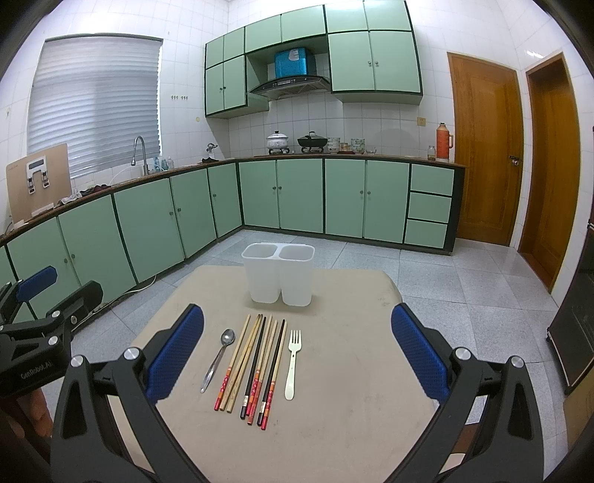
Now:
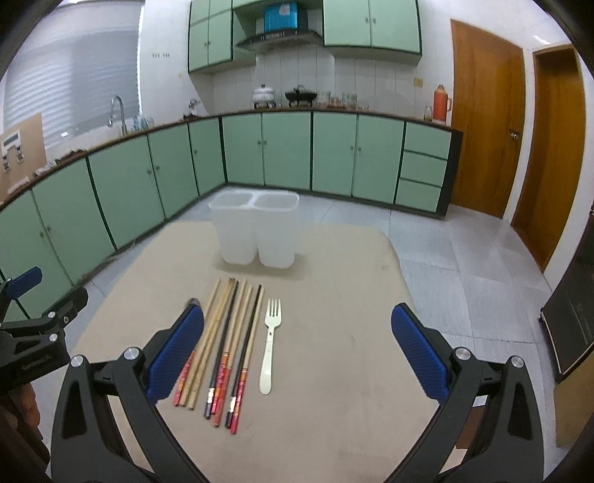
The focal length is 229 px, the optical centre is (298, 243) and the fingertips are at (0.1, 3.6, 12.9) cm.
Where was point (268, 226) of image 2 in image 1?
[290, 274]
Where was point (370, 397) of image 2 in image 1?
[372, 403]
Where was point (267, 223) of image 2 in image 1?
[290, 272]
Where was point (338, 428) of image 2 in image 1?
[344, 424]
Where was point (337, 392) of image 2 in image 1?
[344, 398]
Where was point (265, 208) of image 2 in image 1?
[288, 259]
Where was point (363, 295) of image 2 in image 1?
[367, 326]
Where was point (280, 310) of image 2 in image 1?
[300, 338]
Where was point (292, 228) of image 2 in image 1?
[309, 276]
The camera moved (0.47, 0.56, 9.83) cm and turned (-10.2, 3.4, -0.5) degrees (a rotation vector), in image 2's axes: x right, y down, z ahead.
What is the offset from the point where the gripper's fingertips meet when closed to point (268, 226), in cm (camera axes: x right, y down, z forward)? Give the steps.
In image 1: (290, 274)
Lens distortion: small
With the camera's turn undone = (290, 274) rotated by (10.2, -3.4, 0.5) degrees = (276, 233)
Shift in x = 276 - 268 = 8 px, too small to triangulate
Estimated depth ≈ 37.4 cm
Right of the camera = (x - centre x) * depth / focal length = (268 - 298) * 37.4 / 229 = -4.9 cm
Down from the camera = (y - centre y) * depth / focal length = (226 - 243) * 37.4 / 229 = -2.8 cm
From the fingertips = (right, down, depth) - fingertips = (-4.9, -2.8, 37.4) - (0.1, 3.6, 12.9) = (-5.0, -6.4, 24.5) cm
Is that point where the fingertips would close? no
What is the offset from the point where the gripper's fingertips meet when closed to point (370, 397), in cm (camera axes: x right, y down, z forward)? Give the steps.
In image 1: (372, 403)
Lens distortion: too large to triangulate
Estimated depth ≈ 21.4 cm
Right of the camera ≈ 8.5 cm
Down from the camera ≈ 18.1 cm
From the fingertips = (right, down, depth) - fingertips = (8.5, 18.1, 21.4) - (0.1, 3.6, 12.9) = (8.4, 14.5, 8.5) cm
Is that point where the fingertips would close? no
